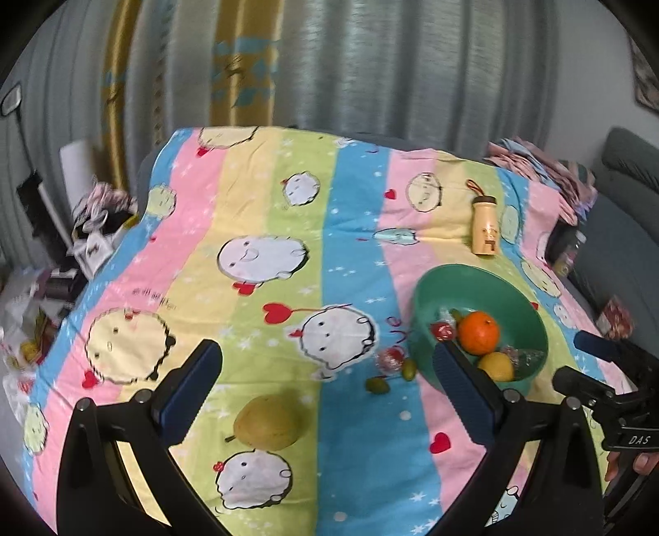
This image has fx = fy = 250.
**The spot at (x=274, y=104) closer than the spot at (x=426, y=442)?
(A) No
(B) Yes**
(A) No

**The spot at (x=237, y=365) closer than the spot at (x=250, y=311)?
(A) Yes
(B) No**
(A) Yes

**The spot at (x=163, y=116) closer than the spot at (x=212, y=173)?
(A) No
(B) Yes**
(A) No

